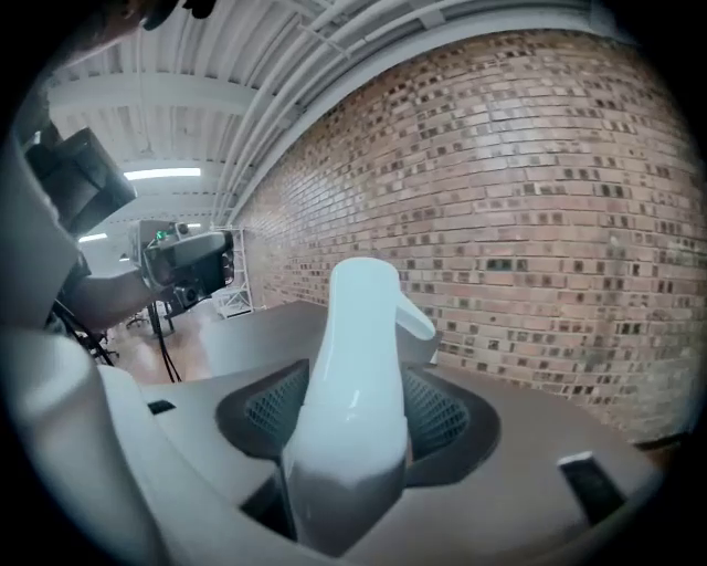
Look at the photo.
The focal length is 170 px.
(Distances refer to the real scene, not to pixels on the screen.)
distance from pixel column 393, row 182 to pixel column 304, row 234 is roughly 37.2 in
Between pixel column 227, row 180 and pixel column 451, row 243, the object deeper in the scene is pixel column 227, row 180.
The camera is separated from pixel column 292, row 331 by 33.3 in.
